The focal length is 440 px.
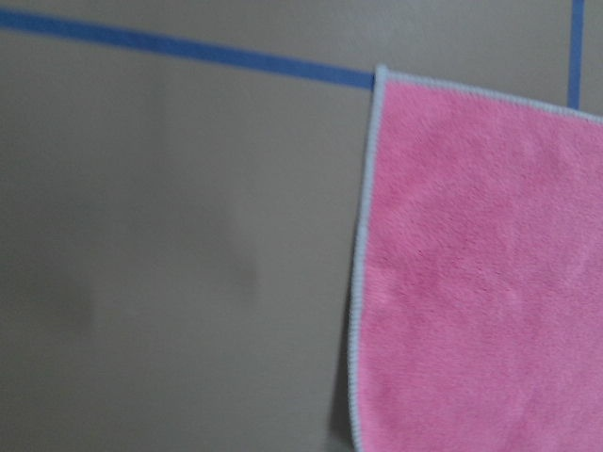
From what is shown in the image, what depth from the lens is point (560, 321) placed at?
29.2 cm

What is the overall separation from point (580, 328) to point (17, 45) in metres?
0.373

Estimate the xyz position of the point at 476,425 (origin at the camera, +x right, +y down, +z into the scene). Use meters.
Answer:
(0.110, 0.125, 0.276)

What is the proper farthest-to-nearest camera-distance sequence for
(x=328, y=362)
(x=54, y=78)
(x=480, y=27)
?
(x=480, y=27) > (x=328, y=362) > (x=54, y=78)

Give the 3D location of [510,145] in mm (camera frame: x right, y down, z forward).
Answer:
(134, -53, 281)

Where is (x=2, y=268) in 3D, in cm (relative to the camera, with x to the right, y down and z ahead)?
(-14.4, 2.0, 21.0)

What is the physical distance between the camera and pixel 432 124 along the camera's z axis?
0.875 ft

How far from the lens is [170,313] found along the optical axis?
231 mm

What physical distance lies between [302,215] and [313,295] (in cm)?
4.6

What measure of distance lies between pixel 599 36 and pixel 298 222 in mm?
253

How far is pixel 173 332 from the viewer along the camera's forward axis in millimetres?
231

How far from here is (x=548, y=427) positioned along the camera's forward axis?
290 mm

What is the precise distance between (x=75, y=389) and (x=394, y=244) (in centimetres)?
18.8

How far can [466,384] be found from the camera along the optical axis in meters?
0.274

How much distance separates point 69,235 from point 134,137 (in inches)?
2.33

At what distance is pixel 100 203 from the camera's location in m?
0.221

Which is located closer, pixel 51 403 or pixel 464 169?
pixel 51 403

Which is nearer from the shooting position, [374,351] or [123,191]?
[123,191]

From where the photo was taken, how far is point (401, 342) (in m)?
0.263

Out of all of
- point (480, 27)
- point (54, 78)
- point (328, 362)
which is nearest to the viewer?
point (54, 78)

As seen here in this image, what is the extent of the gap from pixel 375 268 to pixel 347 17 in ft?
0.485

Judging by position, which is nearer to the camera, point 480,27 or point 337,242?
point 337,242

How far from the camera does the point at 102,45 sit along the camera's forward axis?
21.9 centimetres
